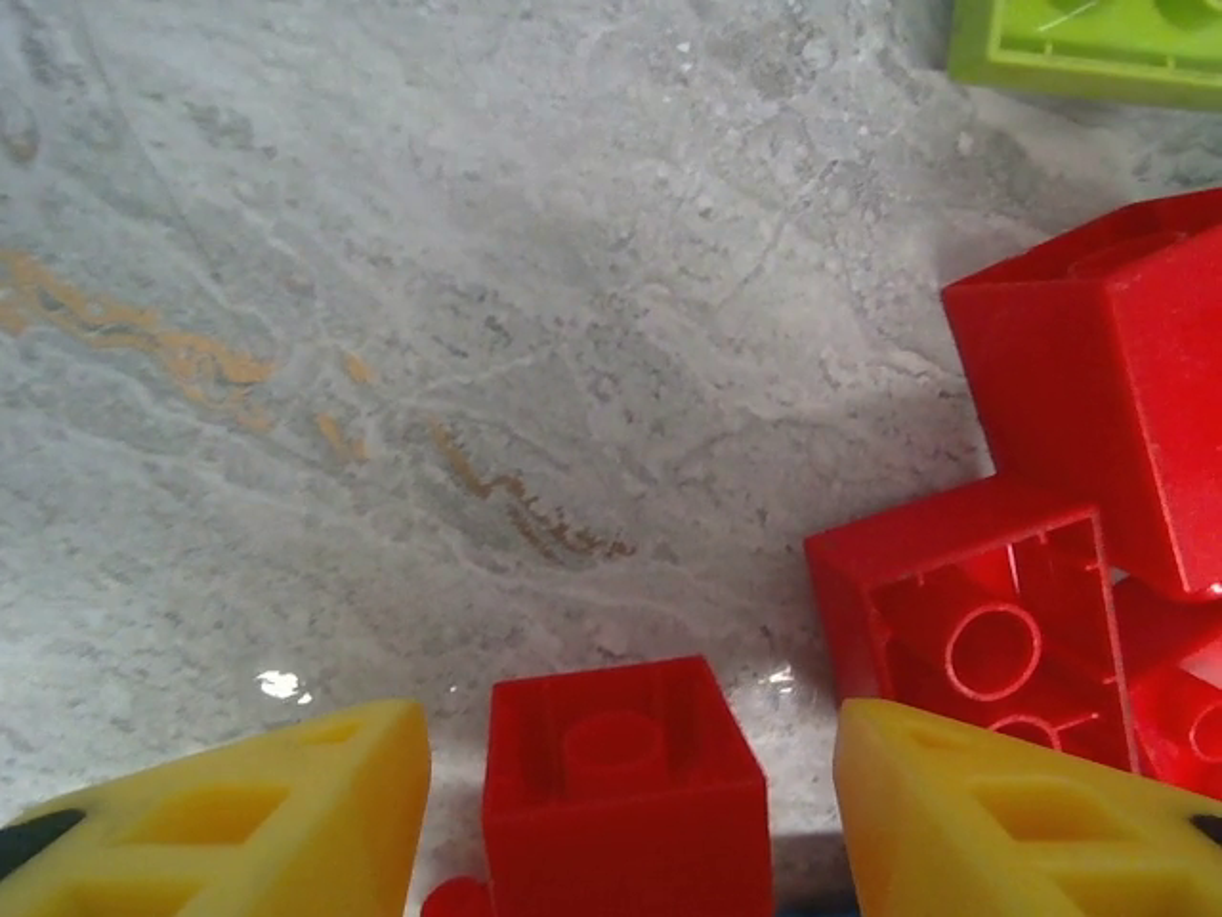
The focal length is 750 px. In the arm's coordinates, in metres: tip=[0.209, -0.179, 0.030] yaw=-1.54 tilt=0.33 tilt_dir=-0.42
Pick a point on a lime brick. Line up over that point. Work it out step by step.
Lime brick: pixel (1089, 46)
Where the gripper would land: (630, 741)
Offset right in the image: about 0.059 m
Offset up in the image: about 0.085 m
Image right, in the arm's axes = (cos(yaw), sin(yaw)) = (cos(-1.54), sin(-1.54)) = (0.031, -1.000)
Image up, in the arm's axes = (-sin(yaw), cos(yaw)) = (1.000, 0.031)
Move = offset right * image right + offset up * image up = 0.059 * (0.031, -1.000) + 0.085 * (1.000, 0.031) = (0.087, -0.056) m
Target = tip + move = (0.209, -0.179) + (0.087, -0.056) = (0.296, -0.235) m
Distance to move = sqrt(0.087^2 + (-0.056)^2) = 0.103 m
Lined up already (within 0.02 m)? 0.103 >= 0.02, so no
